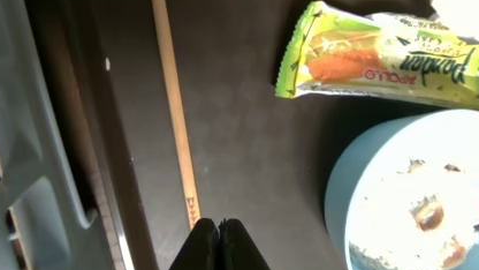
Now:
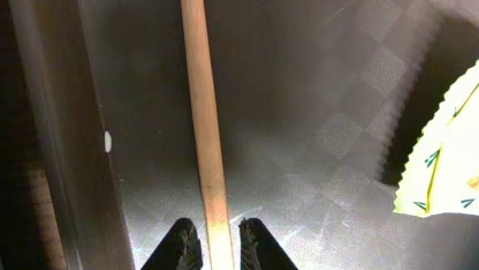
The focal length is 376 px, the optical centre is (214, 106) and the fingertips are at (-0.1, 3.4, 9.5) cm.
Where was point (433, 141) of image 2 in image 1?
[294, 54]
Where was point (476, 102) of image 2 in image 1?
[313, 31]
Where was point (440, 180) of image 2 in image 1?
[299, 77]
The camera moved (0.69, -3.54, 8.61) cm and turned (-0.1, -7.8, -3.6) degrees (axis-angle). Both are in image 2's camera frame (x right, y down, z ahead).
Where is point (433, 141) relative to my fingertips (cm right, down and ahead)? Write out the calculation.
In image 1: (294, 54)
Lens distortion: small
Corrected for the turn = (294, 54) rotated by (0.1, 7.8, 3.6) degrees = (353, 58)
Disparity in y = 58 - 141 = -83 px
Pixels from centre = 58 - 106 = -48 px
Depth = (focal length × move down - pixels from centre × move ahead) / disparity = (376 × (-3.54) - (-48) × 8.61) / (-83) = (-1331.04 - (-413.28)) / (-83) = -917.76 / (-83) = 11.1 cm
Right of the camera = (x - centre x) × depth / focal length = (433 - 214) × 11.1 / 376 = 6.5 cm
Down from the camera = (y - centre y) × depth / focal length = (141 - 106) × 11.1 / 376 = 1.0 cm
Offset = (right, down, depth) - fingertips = (6.5, 1.0, 11.1) - (-0.1, 3.4, 9.5) = (6.6, -2.4, 1.6) cm
Between the fingers? no
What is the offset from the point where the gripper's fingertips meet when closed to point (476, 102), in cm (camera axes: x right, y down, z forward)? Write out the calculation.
In image 1: (313, 31)
Lens distortion: small
Corrected for the turn = (313, 31) rotated by (0.1, 7.8, 3.6) degrees = (375, 35)
Disparity in x = 375 - 476 = -101 px
Pixels from centre = 375 - 214 = 161 px
Depth = (focal length × move right - pixels from centre × move ahead) / disparity = (376 × 0.69 - 161 × 8.61) / (-101) = (259.44 - 1386.21) / (-101) = -1126.77 / (-101) = 11.2 cm
Right of the camera = (x - centre x) × depth / focal length = (476 - 214) × 11.2 / 376 = 7.8 cm
Down from the camera = (y - centre y) × depth / focal length = (102 - 106) × 11.2 / 376 = -0.1 cm
Offset = (right, down, depth) - fingertips = (7.8, -0.1, 11.2) - (-0.1, 3.4, 9.5) = (7.9, -3.5, 1.7) cm
Between the fingers? no
